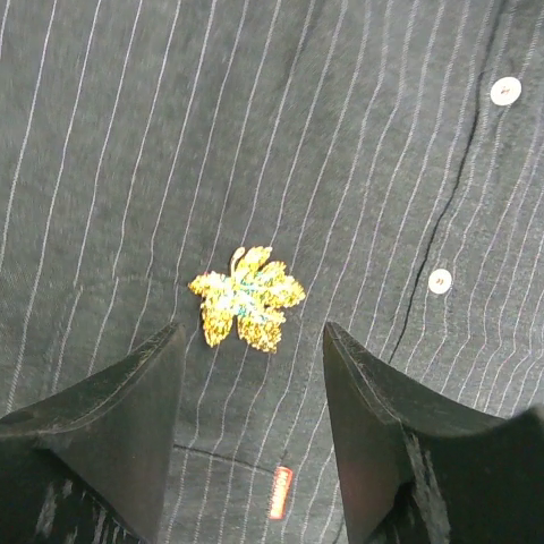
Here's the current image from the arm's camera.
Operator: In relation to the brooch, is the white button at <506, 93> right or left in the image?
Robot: right
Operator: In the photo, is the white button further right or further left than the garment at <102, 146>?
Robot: right
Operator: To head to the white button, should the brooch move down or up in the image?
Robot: up
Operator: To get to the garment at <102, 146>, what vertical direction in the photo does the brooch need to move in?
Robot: up
